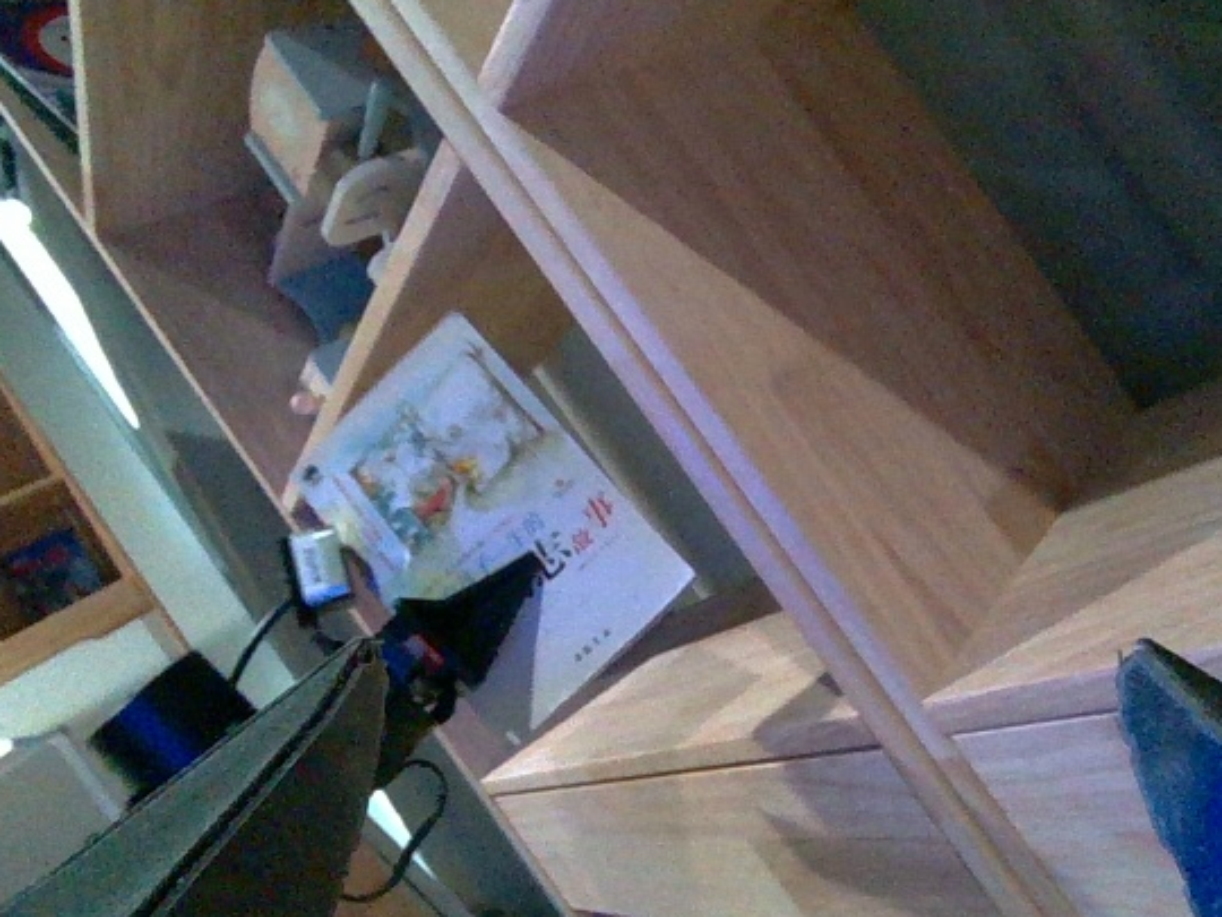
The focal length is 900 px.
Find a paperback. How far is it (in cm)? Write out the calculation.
Position in the image: (494, 515)
Edge pixels: (365, 399), (612, 658)
Size in pixels = sqrt((612 - 365)**2 + (658 - 399)**2) = 358 px
Real size ~ 20.6 cm
Depth = focal length * real size / size in pixels = 900 * 20.6 / 358 = 51.8 cm
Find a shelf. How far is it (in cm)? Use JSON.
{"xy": [695, 367], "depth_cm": 38.2}
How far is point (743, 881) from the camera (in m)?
0.60
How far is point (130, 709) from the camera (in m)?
0.41
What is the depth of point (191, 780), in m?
0.07
